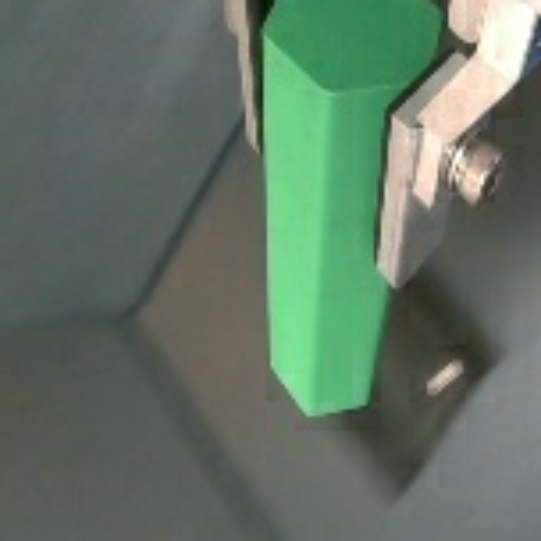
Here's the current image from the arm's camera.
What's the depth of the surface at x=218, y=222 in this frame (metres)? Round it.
0.53 m

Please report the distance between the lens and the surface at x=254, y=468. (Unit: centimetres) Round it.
51 cm

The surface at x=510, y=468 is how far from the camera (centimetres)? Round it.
40 cm

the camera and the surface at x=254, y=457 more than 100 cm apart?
No

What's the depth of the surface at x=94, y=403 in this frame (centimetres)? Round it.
53 cm

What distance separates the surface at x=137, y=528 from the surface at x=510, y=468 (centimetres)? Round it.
31 cm

